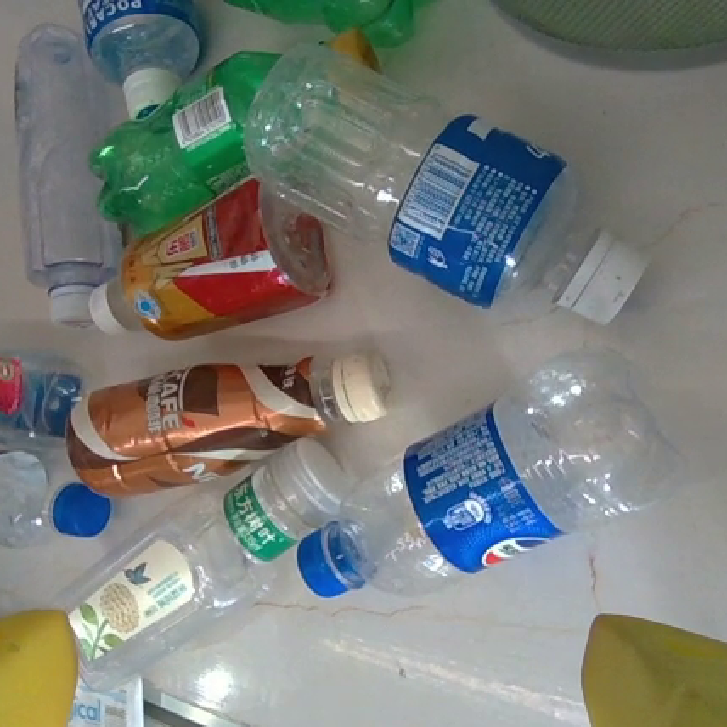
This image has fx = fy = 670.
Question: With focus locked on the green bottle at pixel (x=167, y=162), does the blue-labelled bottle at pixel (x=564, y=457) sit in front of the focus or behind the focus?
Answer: in front of the focus

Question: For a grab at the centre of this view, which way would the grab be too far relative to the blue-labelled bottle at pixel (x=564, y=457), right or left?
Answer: left

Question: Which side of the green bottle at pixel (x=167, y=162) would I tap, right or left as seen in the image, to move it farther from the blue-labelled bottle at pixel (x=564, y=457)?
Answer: right

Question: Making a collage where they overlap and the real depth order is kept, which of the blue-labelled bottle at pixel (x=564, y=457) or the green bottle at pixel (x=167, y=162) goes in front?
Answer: the blue-labelled bottle

